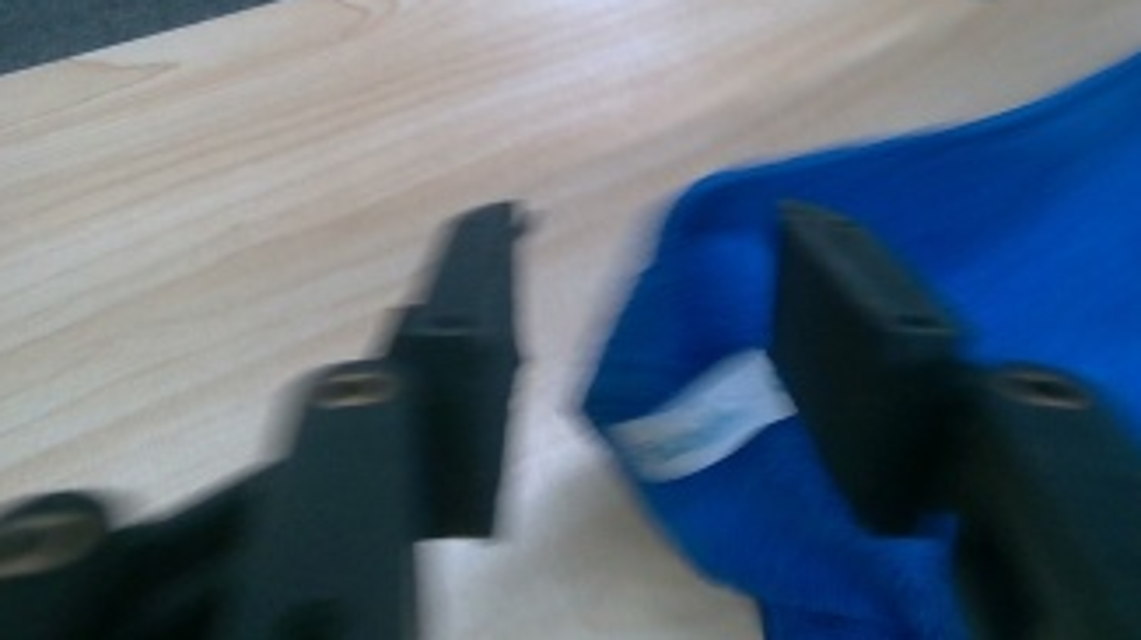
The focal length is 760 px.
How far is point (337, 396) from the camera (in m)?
0.068
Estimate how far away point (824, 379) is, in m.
0.087
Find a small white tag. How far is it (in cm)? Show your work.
Position in the image: (733, 403)
Endpoints: (686, 390), (726, 456)
Apparent size = √((726 − 686)² + (456 − 390)²) = 77 px
Physical size ≈ 1.8 cm
Depth = focal length × physical size ÷ apparent size = 760 × 1.8 ÷ 77 = 17.8 cm
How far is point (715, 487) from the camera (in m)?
0.181
